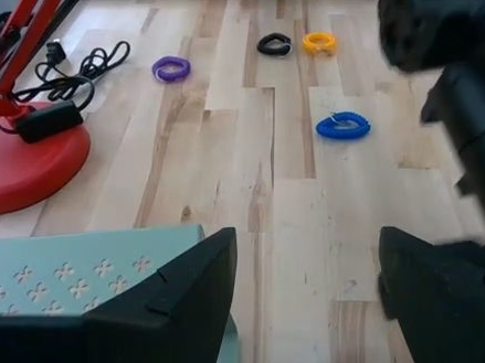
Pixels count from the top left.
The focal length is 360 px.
**Question:** Forward distance along the approach axis, fingertips to the red desk lamp near 11,157?
A) 249 millimeters B) 589 millimeters C) 383 millimeters
**Answer:** A

**Question:** Left/right offset of the red desk lamp near 11,157 with respect to the end effector?
A) right: 283 millimeters B) left: 283 millimeters
**Answer:** B

